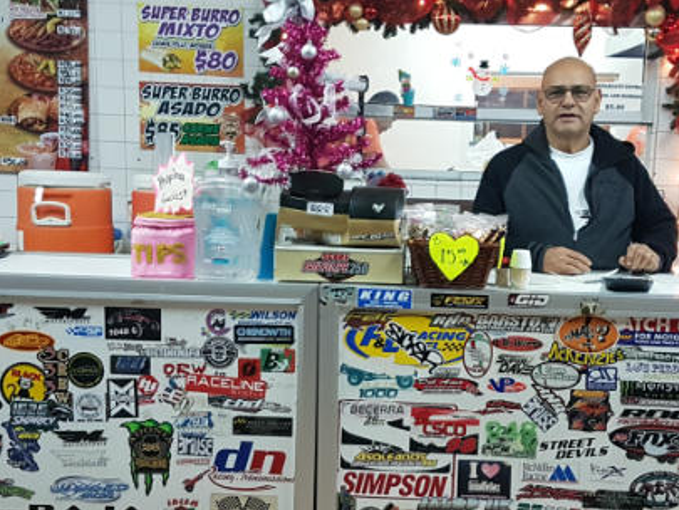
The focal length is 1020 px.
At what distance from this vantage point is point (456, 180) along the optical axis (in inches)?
185

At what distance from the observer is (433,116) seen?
15.4 ft

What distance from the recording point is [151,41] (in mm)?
4987

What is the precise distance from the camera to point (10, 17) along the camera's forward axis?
5.04 metres

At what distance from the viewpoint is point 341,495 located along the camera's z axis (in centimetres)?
289

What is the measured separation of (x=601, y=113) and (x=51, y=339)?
2.84 metres

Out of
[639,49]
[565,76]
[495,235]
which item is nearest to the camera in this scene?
[495,235]

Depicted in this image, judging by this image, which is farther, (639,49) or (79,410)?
(639,49)

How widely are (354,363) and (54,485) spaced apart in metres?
0.94

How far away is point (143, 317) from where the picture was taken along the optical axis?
9.48 feet

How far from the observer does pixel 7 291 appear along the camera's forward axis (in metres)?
2.88

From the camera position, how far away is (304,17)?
157 inches

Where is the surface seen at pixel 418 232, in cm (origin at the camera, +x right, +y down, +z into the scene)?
(22, -6, 279)

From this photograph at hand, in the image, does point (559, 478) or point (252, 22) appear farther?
point (252, 22)

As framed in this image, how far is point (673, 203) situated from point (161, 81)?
2543mm

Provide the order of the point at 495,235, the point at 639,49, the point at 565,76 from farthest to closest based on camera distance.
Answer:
the point at 639,49 > the point at 565,76 > the point at 495,235

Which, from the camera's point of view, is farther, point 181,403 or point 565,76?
point 565,76

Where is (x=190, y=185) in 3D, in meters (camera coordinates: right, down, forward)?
(-0.42, -0.20, 2.94)

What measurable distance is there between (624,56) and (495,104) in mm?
647

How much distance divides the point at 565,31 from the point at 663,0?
1.51 feet

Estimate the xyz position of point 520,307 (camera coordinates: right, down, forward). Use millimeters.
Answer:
(493, 143, 2738)

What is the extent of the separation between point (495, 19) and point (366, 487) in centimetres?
263

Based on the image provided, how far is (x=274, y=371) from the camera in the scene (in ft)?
9.40
